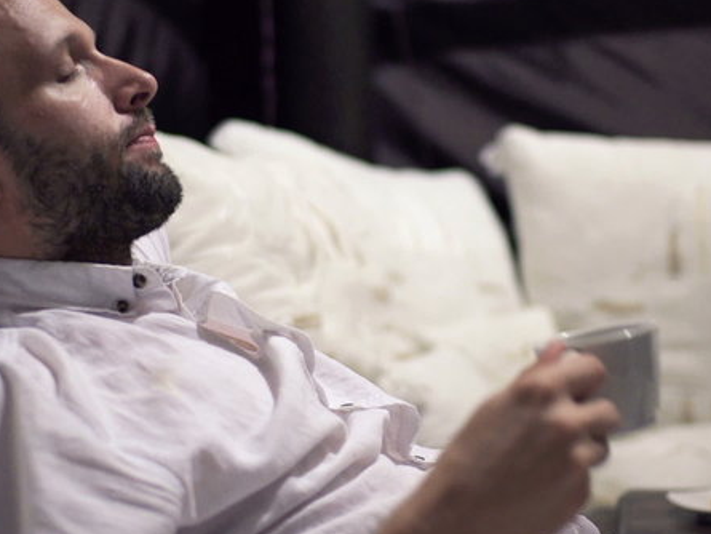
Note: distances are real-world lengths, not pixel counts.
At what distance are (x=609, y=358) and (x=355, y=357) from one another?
0.93 metres

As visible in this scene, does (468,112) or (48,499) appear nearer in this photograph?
(48,499)

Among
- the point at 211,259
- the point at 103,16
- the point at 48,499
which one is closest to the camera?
the point at 48,499

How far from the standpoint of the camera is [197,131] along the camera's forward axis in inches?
104

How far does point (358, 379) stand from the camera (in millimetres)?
1372

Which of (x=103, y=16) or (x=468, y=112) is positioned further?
(x=468, y=112)

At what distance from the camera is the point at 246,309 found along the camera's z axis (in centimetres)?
133

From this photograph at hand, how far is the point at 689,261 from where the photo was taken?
2.44 meters

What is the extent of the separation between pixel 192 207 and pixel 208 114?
1.07 metres

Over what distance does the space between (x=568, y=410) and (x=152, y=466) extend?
361 millimetres

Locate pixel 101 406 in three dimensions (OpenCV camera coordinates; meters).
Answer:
(-0.20, 0.11, 1.12)

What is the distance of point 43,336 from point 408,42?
76.6 inches

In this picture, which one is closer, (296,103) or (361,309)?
(361,309)

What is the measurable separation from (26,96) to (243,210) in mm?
627

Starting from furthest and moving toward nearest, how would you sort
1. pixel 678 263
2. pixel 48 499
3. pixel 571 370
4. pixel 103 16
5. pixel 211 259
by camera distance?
pixel 678 263 > pixel 103 16 > pixel 211 259 > pixel 48 499 > pixel 571 370

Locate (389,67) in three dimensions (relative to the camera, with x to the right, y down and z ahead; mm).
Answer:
(70, -413, 3015)

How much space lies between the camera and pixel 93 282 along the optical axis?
1260mm

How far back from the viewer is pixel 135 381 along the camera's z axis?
1172 millimetres

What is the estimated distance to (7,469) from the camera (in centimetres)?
107

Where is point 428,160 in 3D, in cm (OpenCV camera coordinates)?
(15, -22, 298)

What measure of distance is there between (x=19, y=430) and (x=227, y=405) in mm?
181

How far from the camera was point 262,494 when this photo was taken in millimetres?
1162

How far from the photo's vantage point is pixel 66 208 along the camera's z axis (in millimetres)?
1272
